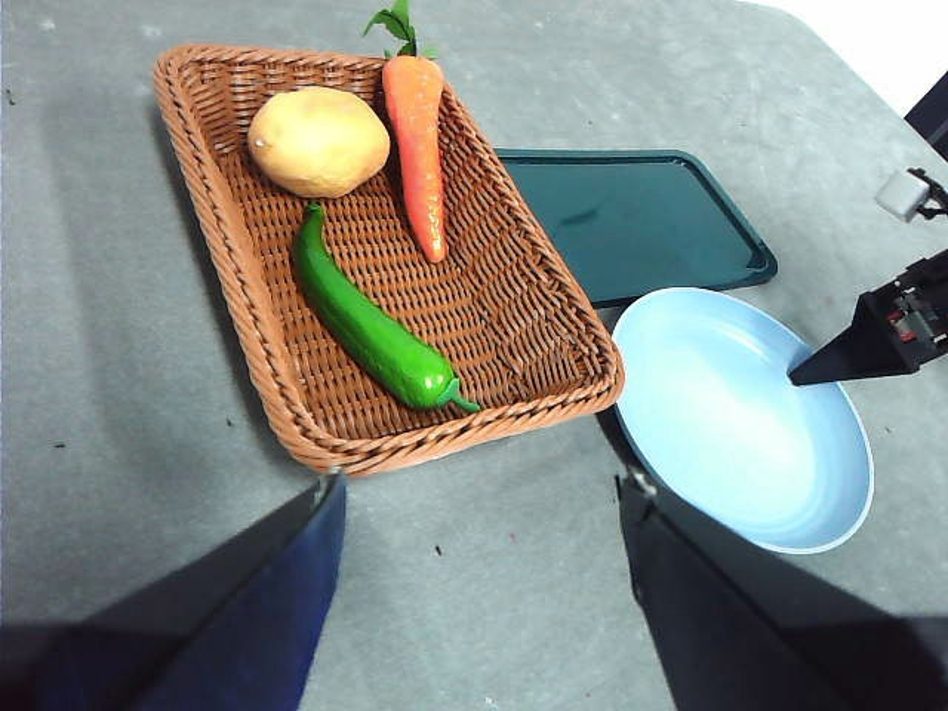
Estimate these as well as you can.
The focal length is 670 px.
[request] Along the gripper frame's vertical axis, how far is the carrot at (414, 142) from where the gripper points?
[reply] 1.9 inches up.
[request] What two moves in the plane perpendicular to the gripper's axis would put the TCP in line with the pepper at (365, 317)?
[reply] 2.5 inches to the left, 1.3 inches down.
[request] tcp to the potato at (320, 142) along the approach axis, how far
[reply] 11.8 inches.
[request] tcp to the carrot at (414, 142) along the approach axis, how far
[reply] 13.6 inches.
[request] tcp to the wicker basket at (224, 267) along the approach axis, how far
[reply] 7.9 inches.
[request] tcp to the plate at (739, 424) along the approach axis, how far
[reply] 12.5 inches.
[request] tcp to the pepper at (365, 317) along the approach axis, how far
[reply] 9.1 inches.
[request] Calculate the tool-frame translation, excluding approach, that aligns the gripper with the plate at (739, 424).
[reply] 6.9 inches to the right, 5.4 inches down.
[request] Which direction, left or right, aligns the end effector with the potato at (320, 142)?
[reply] Left.
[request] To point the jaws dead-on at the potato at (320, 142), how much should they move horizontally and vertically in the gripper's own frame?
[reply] 3.7 inches to the left, 2.0 inches up.
